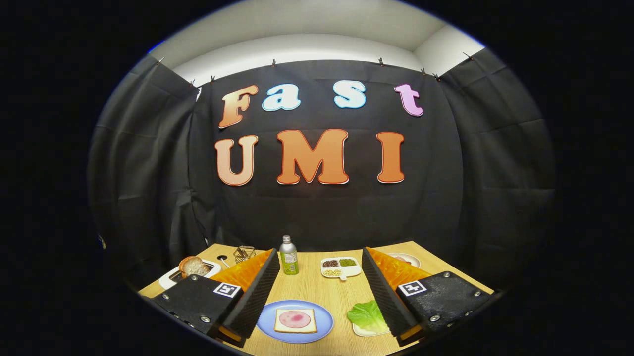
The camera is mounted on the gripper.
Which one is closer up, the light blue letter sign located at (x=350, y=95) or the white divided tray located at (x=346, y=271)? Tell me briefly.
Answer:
The white divided tray.
